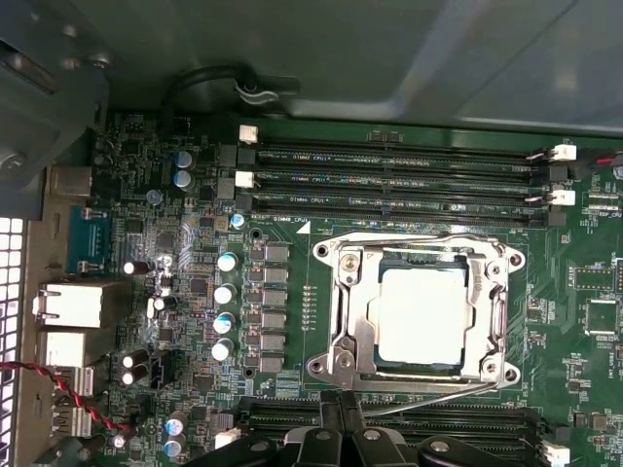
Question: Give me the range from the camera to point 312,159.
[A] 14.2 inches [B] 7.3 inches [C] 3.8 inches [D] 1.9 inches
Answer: B

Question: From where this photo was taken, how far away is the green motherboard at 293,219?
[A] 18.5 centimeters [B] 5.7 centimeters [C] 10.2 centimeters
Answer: A

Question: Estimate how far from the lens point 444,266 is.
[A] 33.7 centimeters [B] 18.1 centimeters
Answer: B

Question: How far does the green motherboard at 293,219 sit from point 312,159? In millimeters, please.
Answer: 30 millimeters

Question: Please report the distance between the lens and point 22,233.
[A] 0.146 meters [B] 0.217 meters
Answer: A

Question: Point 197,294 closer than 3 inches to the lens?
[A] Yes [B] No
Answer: B

